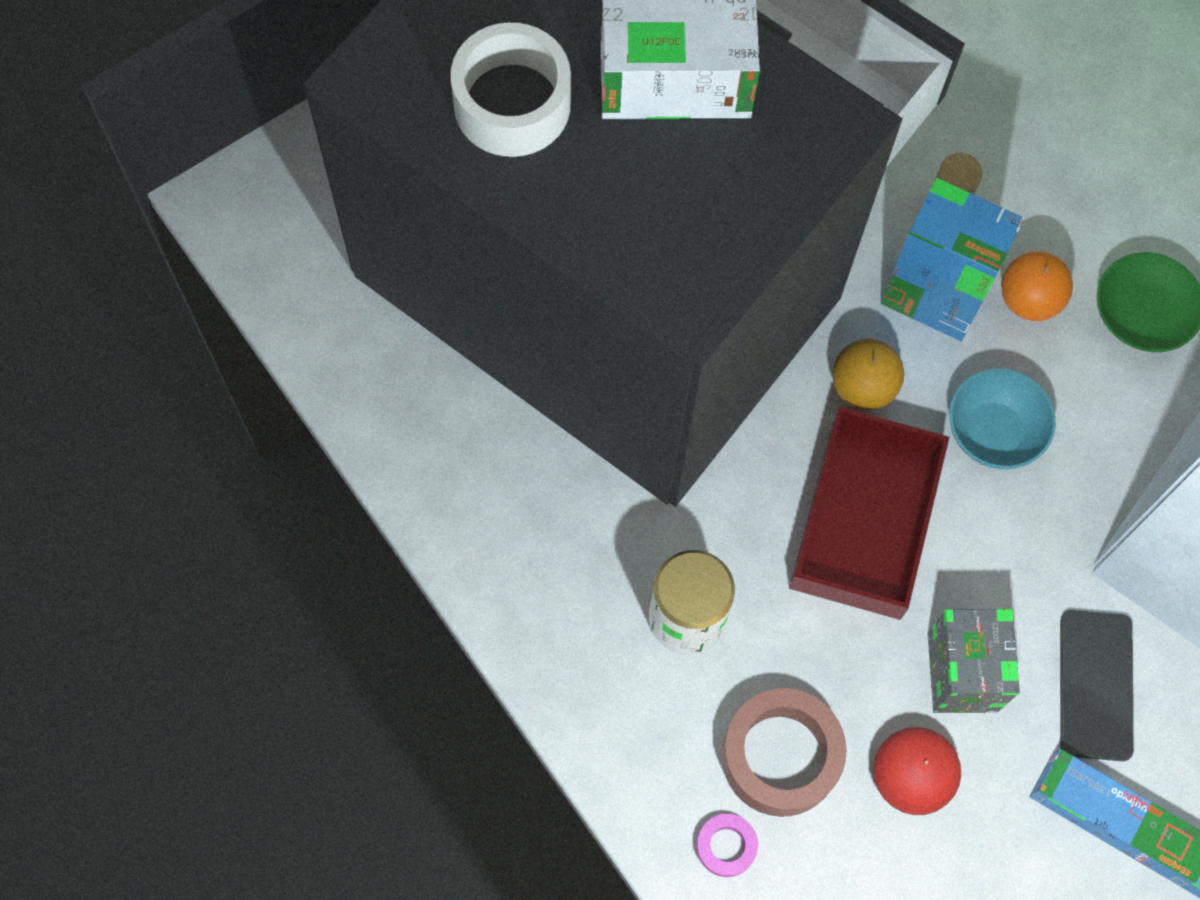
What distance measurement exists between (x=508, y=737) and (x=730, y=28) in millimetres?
1327

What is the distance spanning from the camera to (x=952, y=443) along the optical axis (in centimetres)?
186.9

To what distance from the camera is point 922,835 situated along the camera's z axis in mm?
1743

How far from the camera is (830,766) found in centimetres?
171.4

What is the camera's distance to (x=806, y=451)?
6.115 ft

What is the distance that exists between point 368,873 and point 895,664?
1007mm

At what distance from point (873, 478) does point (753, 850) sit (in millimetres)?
386

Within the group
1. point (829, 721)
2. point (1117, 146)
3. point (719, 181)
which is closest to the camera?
point (719, 181)

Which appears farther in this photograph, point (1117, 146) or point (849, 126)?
point (1117, 146)

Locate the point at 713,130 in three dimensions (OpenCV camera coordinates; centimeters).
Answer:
(9.4, -26.5, 156.0)

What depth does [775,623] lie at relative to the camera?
5.925ft

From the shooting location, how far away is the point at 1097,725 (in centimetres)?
177.1

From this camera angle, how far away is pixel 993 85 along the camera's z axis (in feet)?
6.568

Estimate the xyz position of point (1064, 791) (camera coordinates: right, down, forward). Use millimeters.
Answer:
(424, 312, 1719)

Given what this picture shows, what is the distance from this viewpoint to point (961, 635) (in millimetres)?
1710

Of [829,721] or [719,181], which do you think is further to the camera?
[829,721]

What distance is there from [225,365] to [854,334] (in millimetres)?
882
